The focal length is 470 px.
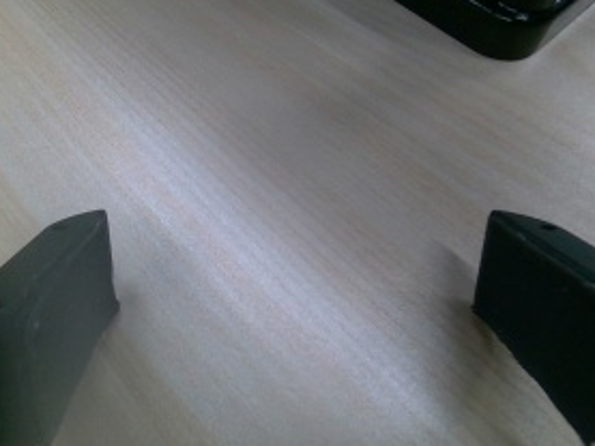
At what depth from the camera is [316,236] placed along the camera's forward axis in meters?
0.11

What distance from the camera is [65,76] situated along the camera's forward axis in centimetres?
12.8

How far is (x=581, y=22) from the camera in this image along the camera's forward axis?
0.498ft

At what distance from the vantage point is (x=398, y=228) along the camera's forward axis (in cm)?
11.4

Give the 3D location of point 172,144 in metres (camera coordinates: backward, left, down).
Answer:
(-0.120, 0.033, -0.021)

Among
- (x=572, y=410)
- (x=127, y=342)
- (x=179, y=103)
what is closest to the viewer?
(x=572, y=410)

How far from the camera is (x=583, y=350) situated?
71 mm

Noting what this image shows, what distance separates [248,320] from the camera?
0.10m

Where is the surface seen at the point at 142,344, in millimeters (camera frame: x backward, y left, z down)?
(-96, 33, 26)

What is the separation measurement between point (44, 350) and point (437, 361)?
2.96 inches

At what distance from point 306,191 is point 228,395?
5.1 cm

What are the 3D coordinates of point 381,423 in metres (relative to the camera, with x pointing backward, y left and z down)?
(-0.094, -0.016, 0.039)

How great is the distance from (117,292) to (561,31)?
148 mm

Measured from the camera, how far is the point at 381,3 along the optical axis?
15.0cm

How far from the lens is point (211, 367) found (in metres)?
0.10

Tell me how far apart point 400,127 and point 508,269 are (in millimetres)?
55

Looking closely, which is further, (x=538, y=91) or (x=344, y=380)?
(x=538, y=91)

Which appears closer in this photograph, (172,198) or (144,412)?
(144,412)

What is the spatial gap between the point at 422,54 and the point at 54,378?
12.7 centimetres

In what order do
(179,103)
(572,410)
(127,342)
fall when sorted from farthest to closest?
(179,103)
(127,342)
(572,410)

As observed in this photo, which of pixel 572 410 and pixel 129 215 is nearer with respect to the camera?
pixel 572 410

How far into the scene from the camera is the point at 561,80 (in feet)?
0.46
